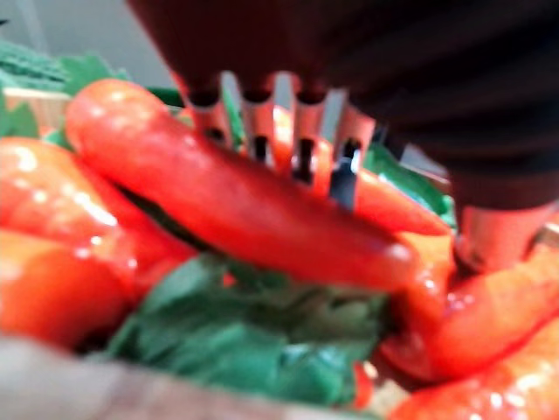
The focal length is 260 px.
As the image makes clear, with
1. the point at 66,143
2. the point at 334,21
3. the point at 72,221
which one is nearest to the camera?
the point at 334,21

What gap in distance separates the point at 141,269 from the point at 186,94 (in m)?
0.059

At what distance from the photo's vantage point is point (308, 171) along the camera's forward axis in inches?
4.69

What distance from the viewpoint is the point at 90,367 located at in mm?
60

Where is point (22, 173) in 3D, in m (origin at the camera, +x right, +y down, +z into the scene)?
(-0.088, -0.015, 0.087)

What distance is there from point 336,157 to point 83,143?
10.0 centimetres

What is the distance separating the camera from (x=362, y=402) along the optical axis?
3.54 inches

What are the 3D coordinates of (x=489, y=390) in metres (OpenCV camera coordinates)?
(0.062, 0.052, 0.080)

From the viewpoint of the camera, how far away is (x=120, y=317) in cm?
8.4

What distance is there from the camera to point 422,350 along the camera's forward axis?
0.095 metres

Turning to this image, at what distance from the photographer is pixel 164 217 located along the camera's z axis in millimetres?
105

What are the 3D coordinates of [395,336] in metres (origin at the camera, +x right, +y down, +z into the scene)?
(0.042, 0.046, 0.104)

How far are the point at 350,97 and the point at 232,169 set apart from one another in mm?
48

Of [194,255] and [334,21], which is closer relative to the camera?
[334,21]

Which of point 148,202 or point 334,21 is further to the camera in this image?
point 148,202

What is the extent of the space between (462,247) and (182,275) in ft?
0.318

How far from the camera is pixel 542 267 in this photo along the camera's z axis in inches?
3.92

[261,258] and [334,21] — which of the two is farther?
[261,258]

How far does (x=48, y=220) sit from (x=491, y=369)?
15.1 cm

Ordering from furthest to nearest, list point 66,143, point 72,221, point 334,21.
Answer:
point 66,143, point 72,221, point 334,21

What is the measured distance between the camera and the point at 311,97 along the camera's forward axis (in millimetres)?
92

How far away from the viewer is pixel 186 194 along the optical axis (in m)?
0.093
